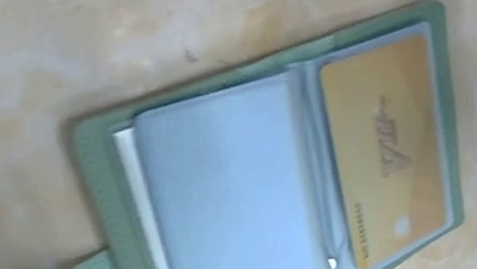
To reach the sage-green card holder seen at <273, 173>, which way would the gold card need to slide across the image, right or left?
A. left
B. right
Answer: A
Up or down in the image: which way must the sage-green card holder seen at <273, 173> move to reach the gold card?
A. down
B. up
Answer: B
